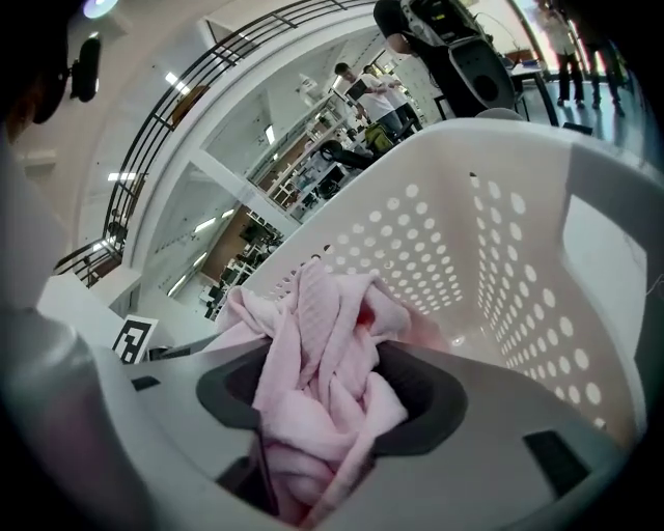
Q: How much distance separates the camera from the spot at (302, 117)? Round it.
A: 6 ft
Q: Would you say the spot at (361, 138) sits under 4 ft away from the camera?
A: No
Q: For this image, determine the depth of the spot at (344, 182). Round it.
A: 9 ft
